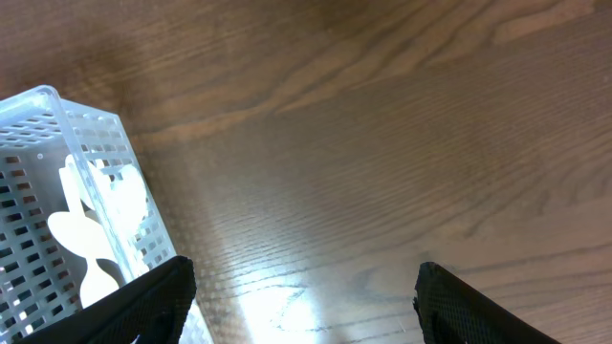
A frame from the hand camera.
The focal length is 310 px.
Where's the white container at <43, 116> relative to you, gripper frame, all three ways?
20.8 centimetres to the left, 0.9 centimetres up and 16.8 centimetres forward, gripper frame.
